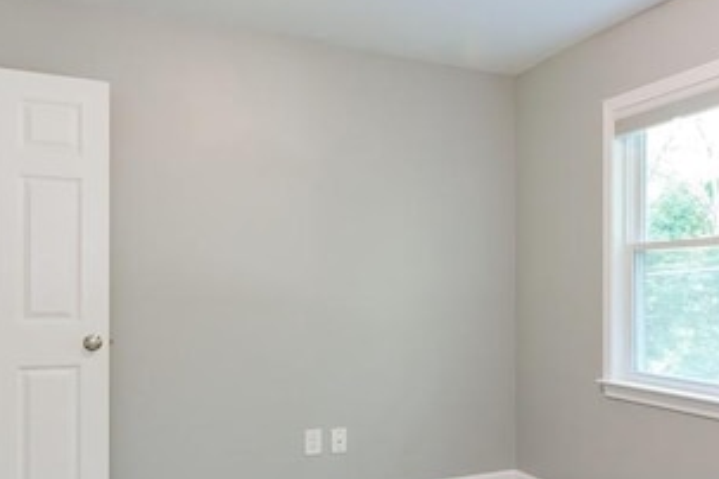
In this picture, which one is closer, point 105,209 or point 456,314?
point 105,209

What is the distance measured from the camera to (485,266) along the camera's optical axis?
4185mm

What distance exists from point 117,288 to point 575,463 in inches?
94.3

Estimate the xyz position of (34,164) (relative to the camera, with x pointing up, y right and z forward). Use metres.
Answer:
(0.30, -1.31, 3.42)

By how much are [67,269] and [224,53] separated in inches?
49.5

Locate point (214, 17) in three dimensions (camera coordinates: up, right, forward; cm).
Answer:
(104, -64, 370)

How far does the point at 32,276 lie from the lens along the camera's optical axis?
3.39m

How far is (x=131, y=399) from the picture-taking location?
11.8 ft

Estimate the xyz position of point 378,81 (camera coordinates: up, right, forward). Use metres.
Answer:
(0.86, 0.14, 4.05)

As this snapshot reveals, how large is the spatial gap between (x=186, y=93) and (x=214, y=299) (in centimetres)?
100

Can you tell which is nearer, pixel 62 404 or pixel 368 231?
pixel 62 404

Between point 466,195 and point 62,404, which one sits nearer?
point 62,404

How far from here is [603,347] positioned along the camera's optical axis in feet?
11.1

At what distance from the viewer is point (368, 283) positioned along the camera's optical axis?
3.97 metres

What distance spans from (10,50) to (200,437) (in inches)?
75.1

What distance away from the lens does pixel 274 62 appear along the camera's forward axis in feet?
12.7

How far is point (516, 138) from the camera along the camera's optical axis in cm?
429

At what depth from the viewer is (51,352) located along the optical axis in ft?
11.1

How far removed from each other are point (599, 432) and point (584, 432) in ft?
0.42

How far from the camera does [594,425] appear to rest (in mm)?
3428

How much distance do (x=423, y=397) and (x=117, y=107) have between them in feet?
6.88
